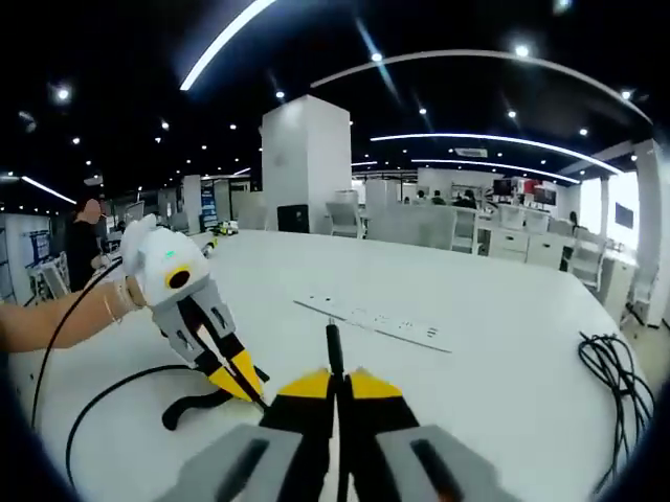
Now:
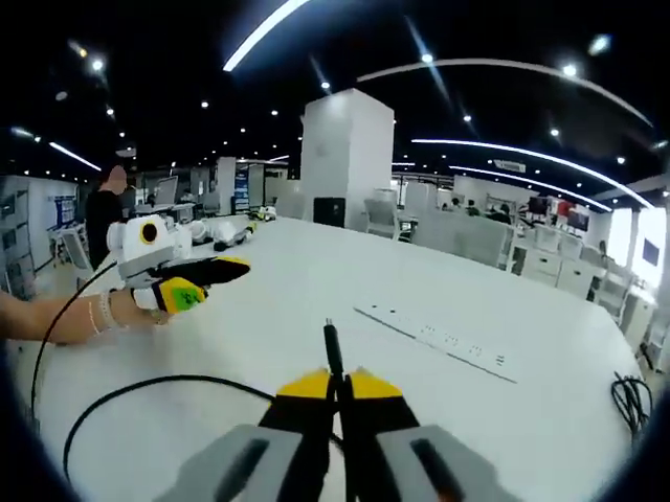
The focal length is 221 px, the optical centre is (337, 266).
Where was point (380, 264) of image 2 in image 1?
[328, 261]
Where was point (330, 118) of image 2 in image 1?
[286, 127]
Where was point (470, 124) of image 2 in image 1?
[426, 117]
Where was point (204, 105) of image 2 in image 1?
[165, 126]
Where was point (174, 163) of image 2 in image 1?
[140, 187]
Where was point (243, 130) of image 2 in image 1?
[204, 147]
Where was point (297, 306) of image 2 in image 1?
[245, 305]
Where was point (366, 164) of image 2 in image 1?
[326, 168]
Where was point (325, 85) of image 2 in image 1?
[279, 94]
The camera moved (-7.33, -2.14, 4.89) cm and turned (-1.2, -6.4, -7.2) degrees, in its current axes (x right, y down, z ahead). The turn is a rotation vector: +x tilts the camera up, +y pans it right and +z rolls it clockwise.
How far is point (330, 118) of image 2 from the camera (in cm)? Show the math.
In image 1: (286, 127)
Lens distortion: too large to triangulate
Depth ~ 265.8 cm
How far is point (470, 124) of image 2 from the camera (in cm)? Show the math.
In image 1: (426, 117)
Lens distortion: too large to triangulate
Depth ~ 288.8 cm
